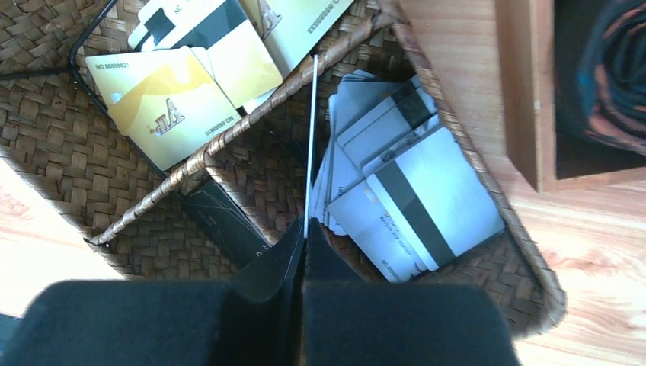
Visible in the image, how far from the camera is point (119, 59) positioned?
21.1 cm

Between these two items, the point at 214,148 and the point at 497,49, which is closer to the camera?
the point at 214,148

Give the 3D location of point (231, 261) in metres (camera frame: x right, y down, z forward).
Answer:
(-0.068, 0.062, 0.251)

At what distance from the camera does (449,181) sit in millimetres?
182

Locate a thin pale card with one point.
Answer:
[310,137]

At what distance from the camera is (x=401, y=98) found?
167 millimetres

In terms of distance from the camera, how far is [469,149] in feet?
0.397

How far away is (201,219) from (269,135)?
88 mm

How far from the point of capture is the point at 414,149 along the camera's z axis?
0.172m

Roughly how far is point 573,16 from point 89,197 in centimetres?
25.4

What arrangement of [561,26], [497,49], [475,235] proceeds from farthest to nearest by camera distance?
[475,235] > [497,49] > [561,26]

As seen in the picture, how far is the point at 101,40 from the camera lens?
21.2cm

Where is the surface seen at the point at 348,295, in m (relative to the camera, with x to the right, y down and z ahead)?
(0.003, 0.011, 0.032)

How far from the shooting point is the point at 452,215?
19.4cm

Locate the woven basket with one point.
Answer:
(526, 252)

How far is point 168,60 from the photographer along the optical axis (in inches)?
8.04

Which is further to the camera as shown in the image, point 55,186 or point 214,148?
point 55,186

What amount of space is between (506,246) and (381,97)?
117mm

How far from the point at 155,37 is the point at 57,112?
0.075 m
